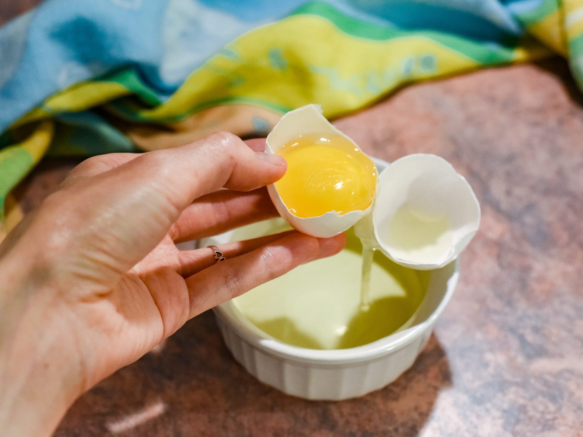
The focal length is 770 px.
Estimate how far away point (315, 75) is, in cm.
41.3
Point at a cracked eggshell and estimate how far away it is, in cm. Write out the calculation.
Pixel: (284, 136)
Edge pixels: (293, 110), (325, 236)
Apparent size = sqrt((325 - 293)^2 + (236 - 110)^2) = 130 px
Physical size: about 5.2 cm
Depth = focal length * physical size / apparent size = 770 * 5.2 / 130 = 30.8 cm
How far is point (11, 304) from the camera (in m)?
0.256
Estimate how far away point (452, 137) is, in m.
0.427
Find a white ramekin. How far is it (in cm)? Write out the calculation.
Pixel: (338, 361)
Edge pixels: (237, 359), (430, 333)
Apparent size = sqrt((430 - 237)^2 + (359 - 333)^2) = 195 px
Physical size: about 7.6 cm
Depth = focal length * physical size / apparent size = 770 * 7.6 / 195 = 30.0 cm
